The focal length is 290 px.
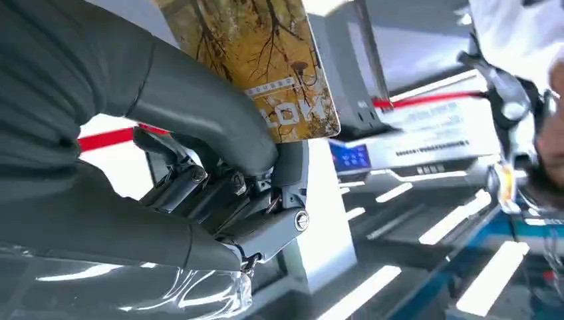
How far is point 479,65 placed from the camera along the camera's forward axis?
154.7 cm

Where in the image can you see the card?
(267, 60)

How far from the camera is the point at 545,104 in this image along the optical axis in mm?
1464
